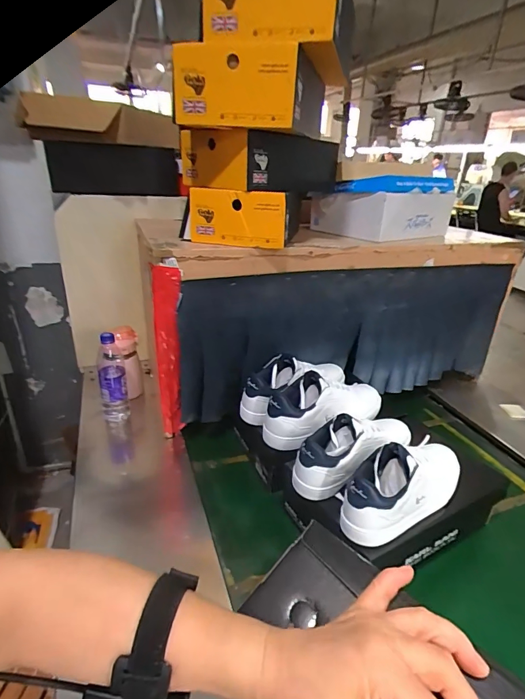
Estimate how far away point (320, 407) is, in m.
0.767
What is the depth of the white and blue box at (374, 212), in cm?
105.7
